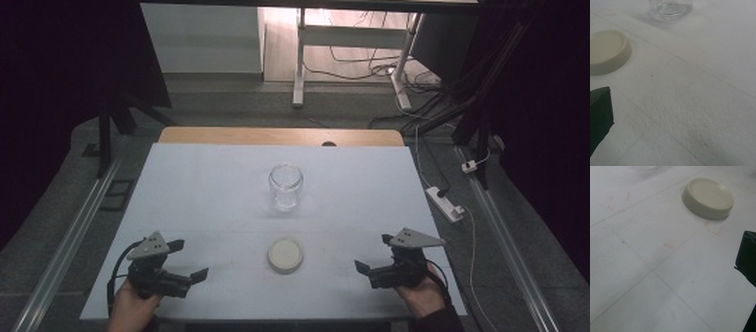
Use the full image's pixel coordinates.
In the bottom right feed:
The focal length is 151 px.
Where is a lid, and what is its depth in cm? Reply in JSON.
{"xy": [707, 198], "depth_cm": 23.2}
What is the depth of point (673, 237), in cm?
20.2
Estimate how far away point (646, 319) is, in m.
0.140
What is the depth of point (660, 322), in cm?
14.2
